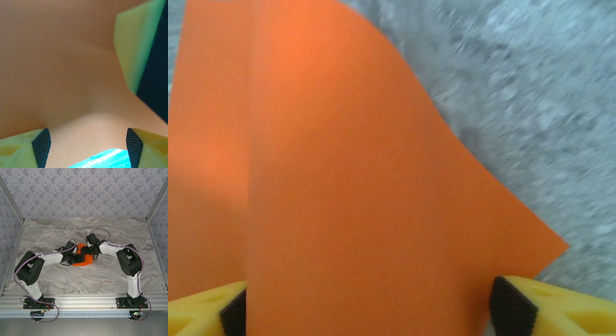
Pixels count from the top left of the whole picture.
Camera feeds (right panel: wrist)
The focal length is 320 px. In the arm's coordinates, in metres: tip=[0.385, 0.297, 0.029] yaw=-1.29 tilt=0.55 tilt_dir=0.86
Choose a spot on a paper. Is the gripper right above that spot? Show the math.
Paper: at (358, 207)
Where the gripper would land: (378, 293)
Error right in the picture ≈ -0.005 m
Error up in the picture ≈ 0.026 m
Picture right, in the arm's axes = (cos(yaw), sin(yaw)) = (cos(-1.29), sin(-1.29)) = (0.277, -0.961)
Picture up, in the arm's axes = (-sin(yaw), cos(yaw)) = (0.961, 0.277)
Move = error right · picture right + error up · picture up = -0.005 · (0.277, -0.961) + 0.026 · (0.961, 0.277) = (0.024, 0.012) m
New position = tip + move = (0.385, 0.297) + (0.024, 0.012) = (0.409, 0.309) m
Length of the move = √(0.024² + 0.012²) = 0.027 m
Lined up (within 0.02 m)? 0.027 ≥ 0.02, so no
